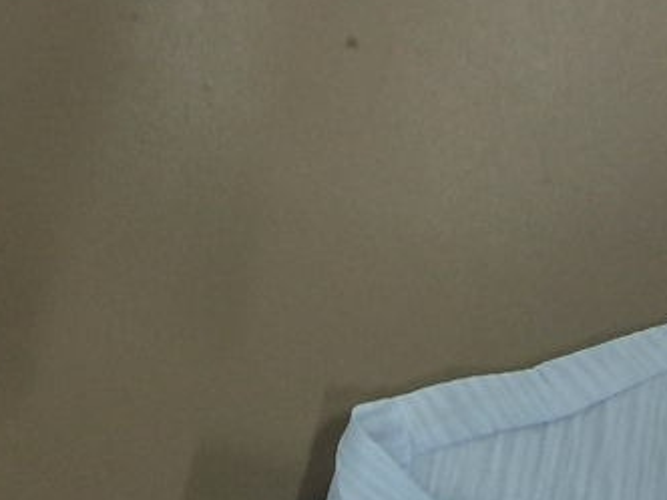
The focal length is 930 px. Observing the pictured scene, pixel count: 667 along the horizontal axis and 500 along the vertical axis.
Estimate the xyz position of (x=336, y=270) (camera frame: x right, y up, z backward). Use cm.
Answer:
(0.1, -0.5, -25.2)

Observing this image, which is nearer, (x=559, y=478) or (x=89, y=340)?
(x=89, y=340)

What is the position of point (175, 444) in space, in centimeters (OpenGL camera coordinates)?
(-3.8, -4.7, -23.2)

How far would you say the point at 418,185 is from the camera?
264mm

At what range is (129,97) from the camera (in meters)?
0.240

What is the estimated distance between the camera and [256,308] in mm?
244

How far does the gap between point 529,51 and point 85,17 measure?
132 mm

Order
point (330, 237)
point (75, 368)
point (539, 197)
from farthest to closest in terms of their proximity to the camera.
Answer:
point (539, 197) > point (330, 237) > point (75, 368)

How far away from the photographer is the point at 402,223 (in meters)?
0.261

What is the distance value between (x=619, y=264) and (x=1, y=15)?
7.41 inches

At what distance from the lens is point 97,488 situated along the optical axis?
0.225m

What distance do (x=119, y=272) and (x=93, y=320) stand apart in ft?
0.044

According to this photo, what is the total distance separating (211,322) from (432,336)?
62 millimetres

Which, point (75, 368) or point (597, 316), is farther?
point (597, 316)

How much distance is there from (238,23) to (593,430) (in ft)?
0.499

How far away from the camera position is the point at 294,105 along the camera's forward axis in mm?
255

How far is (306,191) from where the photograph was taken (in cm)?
25.3

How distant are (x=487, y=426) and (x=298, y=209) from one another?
78 mm

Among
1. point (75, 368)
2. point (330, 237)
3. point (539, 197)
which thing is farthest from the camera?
point (539, 197)

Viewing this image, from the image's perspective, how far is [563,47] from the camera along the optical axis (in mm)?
287

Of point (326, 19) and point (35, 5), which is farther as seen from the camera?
point (326, 19)

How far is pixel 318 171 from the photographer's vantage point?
0.835 ft

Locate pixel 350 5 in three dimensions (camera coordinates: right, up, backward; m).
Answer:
(0.005, 0.071, -0.265)
